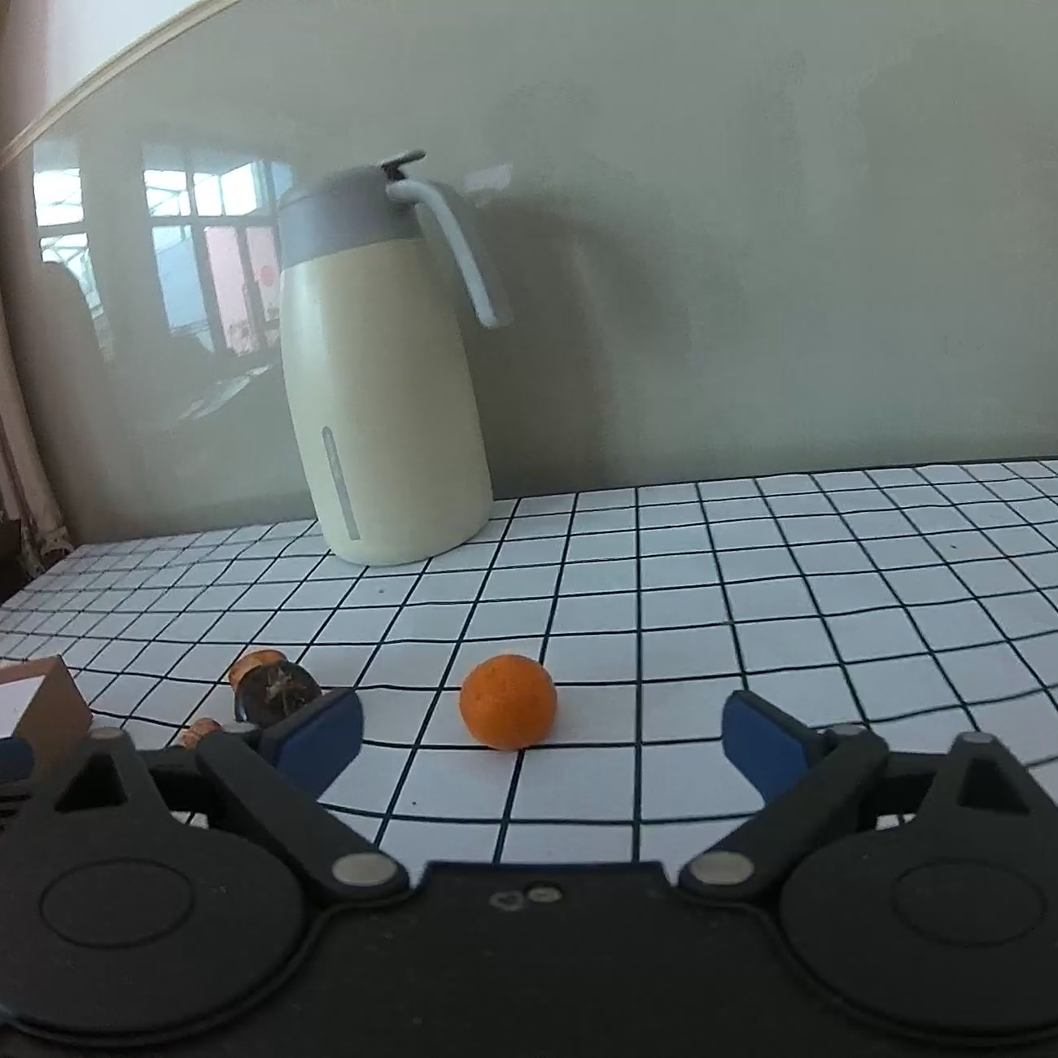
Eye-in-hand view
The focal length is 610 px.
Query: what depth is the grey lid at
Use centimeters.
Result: ~32.0 cm.
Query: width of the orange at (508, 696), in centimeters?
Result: ~3.8 cm.
